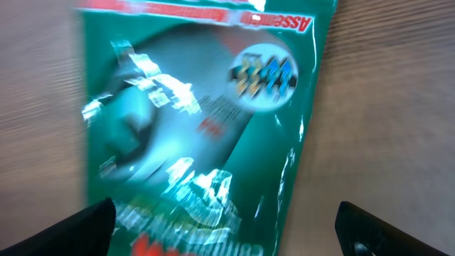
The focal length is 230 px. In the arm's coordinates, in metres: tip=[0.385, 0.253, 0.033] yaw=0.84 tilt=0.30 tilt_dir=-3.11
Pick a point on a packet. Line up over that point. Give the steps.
Packet: pixel (202, 66)
Where the gripper would land: (240, 173)
Gap right in the picture: about -0.022 m
Gap up in the picture: about 0.060 m
Picture right, in the arm's axes = (cos(yaw), sin(yaw)) = (cos(0.84), sin(0.84)) = (0.667, 0.745)
Picture up, in the arm's axes = (-sin(yaw), cos(yaw)) = (-0.745, 0.667)
Move = gap right * picture right + gap up * picture up = -0.022 * (0.667, 0.745) + 0.060 * (-0.745, 0.667) = (-0.059, 0.024) m
Goal = tip + move = (0.385, 0.253) + (-0.059, 0.024) = (0.326, 0.277) m
Distance to move = sqrt((-0.059)^2 + 0.024^2) = 0.064 m
Lined up to begin with (within 0.02 m)? 0.064 >= 0.02, so no
